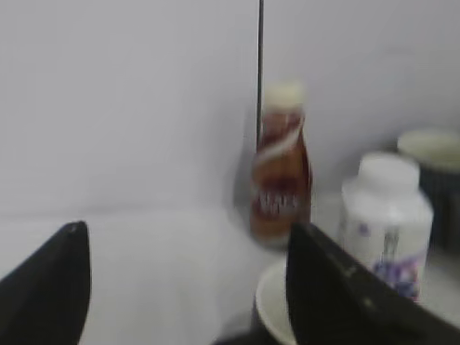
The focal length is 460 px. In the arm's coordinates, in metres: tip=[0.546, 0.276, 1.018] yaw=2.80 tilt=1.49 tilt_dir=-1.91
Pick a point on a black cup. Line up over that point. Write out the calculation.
Black cup: at (273, 325)
Going straight down, the gripper lands: below the image
Offset right in the image ~ 0.048 m
Offset up in the image ~ 0.087 m
Image right, in the arm's axes = (cos(yaw), sin(yaw)) = (cos(2.80), sin(2.80)) = (-0.942, 0.335)
Image up, in the arm's axes = (-sin(yaw), cos(yaw)) = (-0.335, -0.942)
Move = offset right * image right + offset up * image up = 0.048 * (-0.942, 0.335) + 0.087 * (-0.335, -0.942) = (-0.074, -0.066) m
New position = tip + move = (0.546, 0.276) + (-0.074, -0.066) = (0.472, 0.210) m
Distance to move = sqrt((-0.074)**2 + (-0.066)**2) = 0.099 m
Already lined up (within 0.02 m)? 0.099 >= 0.02, so no
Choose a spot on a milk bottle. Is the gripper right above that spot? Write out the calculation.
Milk bottle: at (385, 222)
Going straight down, the gripper lands: below the image
Offset right in the image ~ 0.141 m
Offset up in the image ~ 0.169 m
Image right, in the arm's axes = (cos(yaw), sin(yaw)) = (cos(2.80), sin(2.80)) = (-0.942, 0.335)
Image up, in the arm's axes = (-sin(yaw), cos(yaw)) = (-0.335, -0.942)
Move = offset right * image right + offset up * image up = 0.141 * (-0.942, 0.335) + 0.169 * (-0.335, -0.942) = (-0.189, -0.112) m
New position = tip + move = (0.546, 0.276) + (-0.189, -0.112) = (0.357, 0.164) m
Distance to move = sqrt((-0.189)**2 + (-0.112)**2) = 0.220 m
Lined up (within 0.02 m)? 0.220 >= 0.02, so no
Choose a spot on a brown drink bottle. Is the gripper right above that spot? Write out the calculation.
Brown drink bottle: at (280, 168)
Going straight down, the gripper lands: below the image
Offset right in the image ~ 0.086 m
Offset up in the image ~ 0.257 m
Image right, in the arm's axes = (cos(yaw), sin(yaw)) = (cos(2.80), sin(2.80)) = (-0.942, 0.335)
Image up, in the arm's axes = (-sin(yaw), cos(yaw)) = (-0.335, -0.942)
Move = offset right * image right + offset up * image up = 0.086 * (-0.942, 0.335) + 0.257 * (-0.335, -0.942) = (-0.167, -0.213) m
New position = tip + move = (0.546, 0.276) + (-0.167, -0.213) = (0.379, 0.063) m
Distance to move = sqrt((-0.167)**2 + (-0.213)**2) = 0.271 m
Lined up (within 0.02 m)? 0.271 >= 0.02, so no
